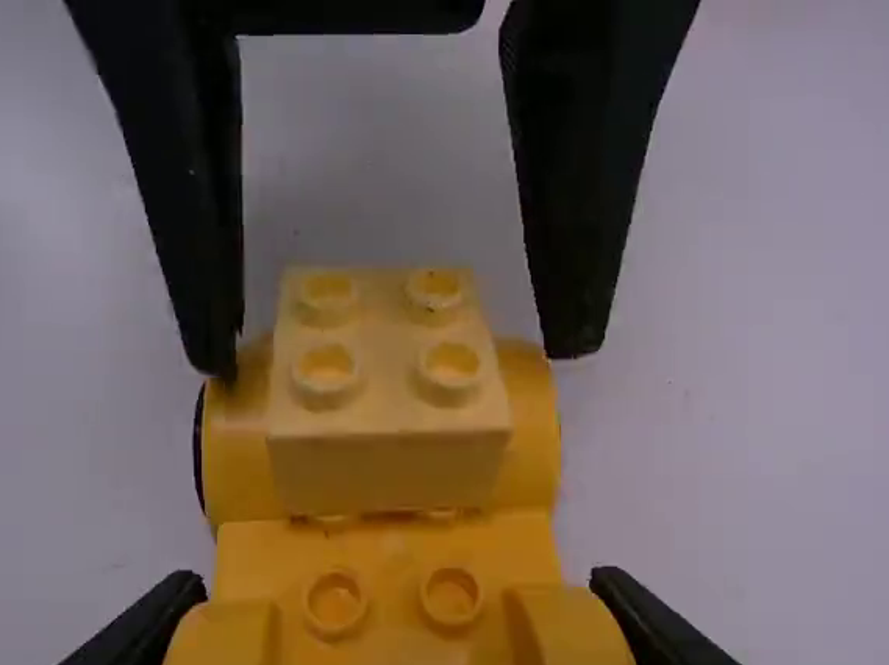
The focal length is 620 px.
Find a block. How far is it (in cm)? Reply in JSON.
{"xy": [389, 420], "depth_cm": 8.0}
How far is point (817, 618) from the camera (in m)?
0.110
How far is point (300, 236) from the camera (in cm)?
17.4
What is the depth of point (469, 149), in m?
0.209
